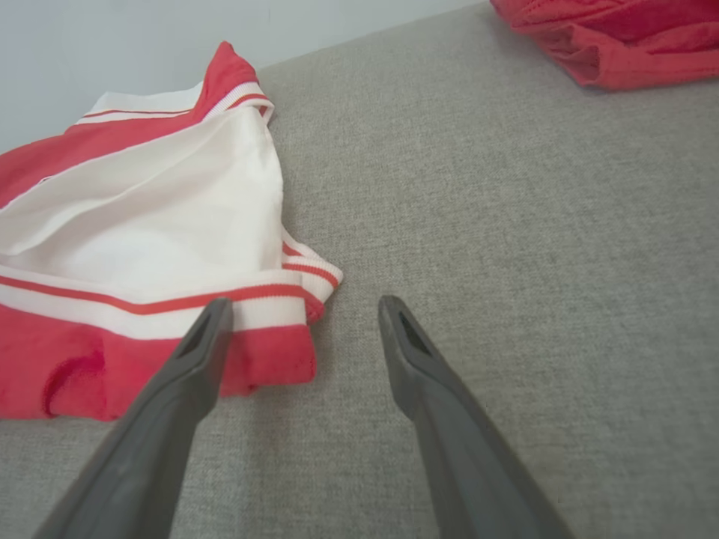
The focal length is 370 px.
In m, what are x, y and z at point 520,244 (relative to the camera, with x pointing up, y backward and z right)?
(0.008, -0.128, 0.053)

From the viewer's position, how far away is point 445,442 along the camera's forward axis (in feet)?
0.220

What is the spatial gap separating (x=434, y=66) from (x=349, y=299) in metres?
0.154

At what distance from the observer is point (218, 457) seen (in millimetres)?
103

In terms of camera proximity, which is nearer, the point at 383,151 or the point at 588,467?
the point at 588,467

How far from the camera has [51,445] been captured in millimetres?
116

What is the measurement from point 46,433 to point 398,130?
0.635ft

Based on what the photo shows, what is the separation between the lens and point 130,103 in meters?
0.257

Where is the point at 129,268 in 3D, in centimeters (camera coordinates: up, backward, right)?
(0.1, -13.2, -8.8)

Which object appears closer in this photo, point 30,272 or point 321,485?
point 321,485

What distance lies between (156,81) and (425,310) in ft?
1.670

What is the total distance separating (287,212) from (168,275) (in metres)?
0.057

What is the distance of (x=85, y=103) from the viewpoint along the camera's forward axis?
47.1 centimetres

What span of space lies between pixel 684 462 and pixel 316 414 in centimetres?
9.0

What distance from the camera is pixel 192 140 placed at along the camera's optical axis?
153mm

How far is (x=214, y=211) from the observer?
0.480 feet

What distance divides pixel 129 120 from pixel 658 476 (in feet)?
1.009

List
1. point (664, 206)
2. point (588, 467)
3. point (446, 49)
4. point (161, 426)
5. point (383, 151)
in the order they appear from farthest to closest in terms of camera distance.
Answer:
point (446, 49) > point (383, 151) > point (664, 206) > point (588, 467) > point (161, 426)

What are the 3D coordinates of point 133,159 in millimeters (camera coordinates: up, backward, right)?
(45, -143, -92)

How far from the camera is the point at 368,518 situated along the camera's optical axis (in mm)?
89

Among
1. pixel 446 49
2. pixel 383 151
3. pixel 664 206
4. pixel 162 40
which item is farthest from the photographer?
pixel 162 40

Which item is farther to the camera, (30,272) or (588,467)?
(30,272)

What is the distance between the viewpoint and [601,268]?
0.118m
